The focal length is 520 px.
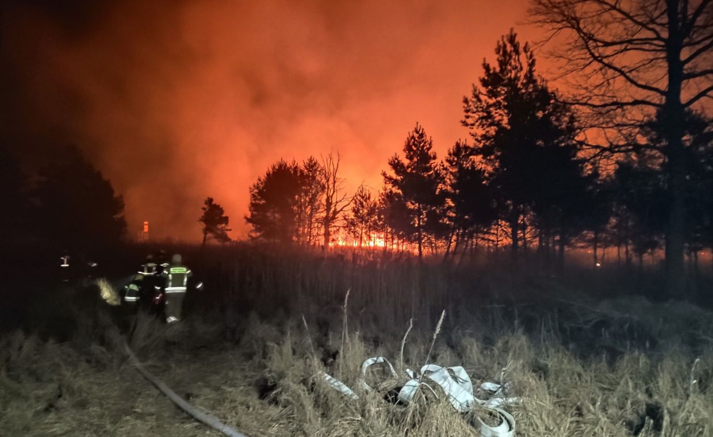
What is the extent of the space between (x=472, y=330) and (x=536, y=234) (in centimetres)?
1821

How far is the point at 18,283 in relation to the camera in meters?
17.6

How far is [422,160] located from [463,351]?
72.3ft

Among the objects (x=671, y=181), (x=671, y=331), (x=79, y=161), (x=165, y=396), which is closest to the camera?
(x=165, y=396)

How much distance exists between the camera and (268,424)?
5.09 metres

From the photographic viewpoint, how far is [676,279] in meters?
14.3

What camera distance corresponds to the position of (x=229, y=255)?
2217 cm

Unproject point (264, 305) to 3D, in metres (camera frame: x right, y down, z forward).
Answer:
(-2.18, 2.07, 12.34)

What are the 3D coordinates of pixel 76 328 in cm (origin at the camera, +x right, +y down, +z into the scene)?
(-508, 199, 941)

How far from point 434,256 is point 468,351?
68.3 ft

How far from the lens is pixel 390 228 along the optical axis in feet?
99.5

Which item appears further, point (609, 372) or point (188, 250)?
point (188, 250)

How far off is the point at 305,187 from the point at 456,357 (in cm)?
2828

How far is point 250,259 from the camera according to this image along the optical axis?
791 inches

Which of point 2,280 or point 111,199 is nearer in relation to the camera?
point 2,280

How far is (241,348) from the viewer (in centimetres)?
853

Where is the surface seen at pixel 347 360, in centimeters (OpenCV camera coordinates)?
(-11, 180, 654)

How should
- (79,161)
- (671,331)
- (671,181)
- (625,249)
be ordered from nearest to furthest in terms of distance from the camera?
(671,331)
(671,181)
(625,249)
(79,161)

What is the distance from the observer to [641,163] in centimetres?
1402

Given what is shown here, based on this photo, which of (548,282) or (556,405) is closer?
(556,405)

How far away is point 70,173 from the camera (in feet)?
141

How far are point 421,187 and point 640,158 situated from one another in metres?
14.7

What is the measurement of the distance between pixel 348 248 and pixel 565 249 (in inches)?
819
